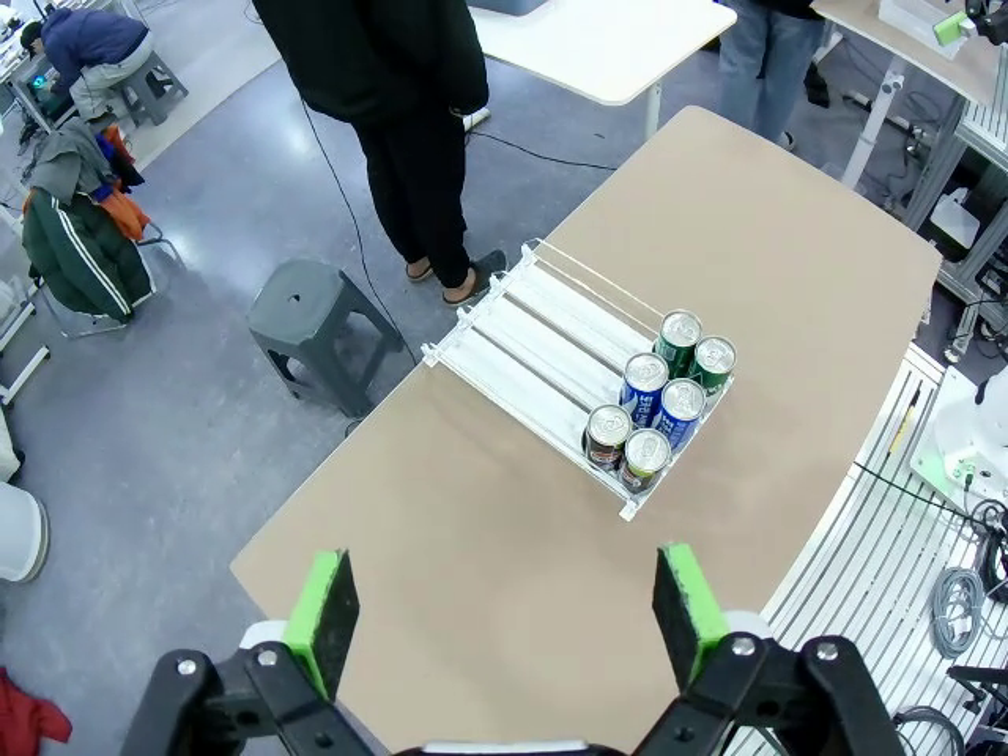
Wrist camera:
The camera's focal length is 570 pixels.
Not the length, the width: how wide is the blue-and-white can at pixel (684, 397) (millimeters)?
48 millimeters.
